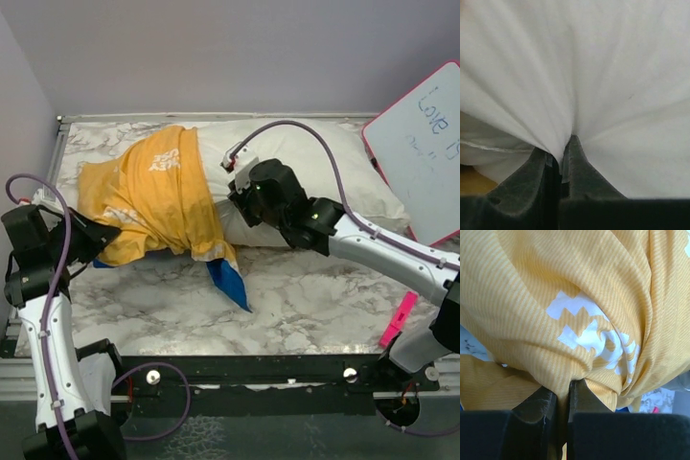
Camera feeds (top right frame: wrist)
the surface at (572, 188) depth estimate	0.083 m.
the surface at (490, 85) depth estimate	0.126 m.
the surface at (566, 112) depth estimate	0.138 m.
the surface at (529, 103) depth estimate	0.131 m.
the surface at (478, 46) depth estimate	0.126 m.
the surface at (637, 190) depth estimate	0.171 m.
